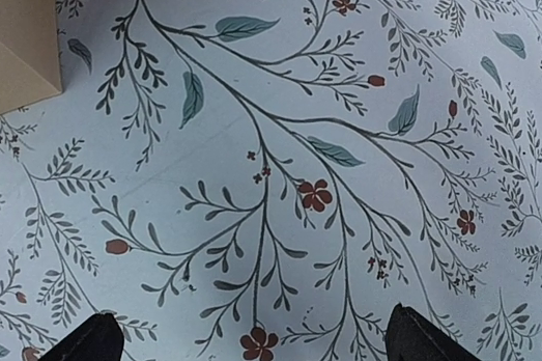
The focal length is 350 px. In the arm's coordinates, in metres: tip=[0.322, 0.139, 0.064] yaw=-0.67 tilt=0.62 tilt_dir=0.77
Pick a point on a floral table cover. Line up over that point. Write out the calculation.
Floral table cover: at (311, 129)
Spot straight below the gripper: (240, 292)
Error right in the image ≈ 0.036 m
Error up in the image ≈ 0.076 m
Image right, in the arm's axes = (cos(yaw), sin(yaw)) = (cos(-0.67), sin(-0.67)) = (0.784, -0.621)
Image up, in the arm's axes = (-sin(yaw), cos(yaw)) = (0.621, 0.784)
Move = error right × image right + error up × image up = 0.036 × (0.784, -0.621) + 0.076 × (0.621, 0.784) = (0.075, 0.037) m
Goal = tip + move = (0.322, 0.139) + (0.075, 0.037) = (0.397, 0.176) m
Length of the move = √(0.075² + 0.037²) = 0.084 m
Already lined up (within 0.02 m)? 0.084 ≥ 0.02, so no
